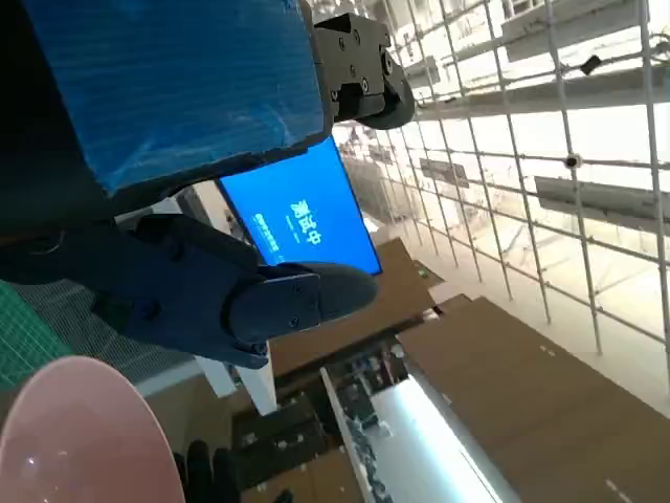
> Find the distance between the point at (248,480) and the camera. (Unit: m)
Its depth is about 2.96 metres.
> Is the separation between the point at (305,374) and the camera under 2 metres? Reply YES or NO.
NO.
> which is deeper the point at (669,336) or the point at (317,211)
the point at (669,336)
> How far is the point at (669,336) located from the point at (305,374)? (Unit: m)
approx 2.92 metres
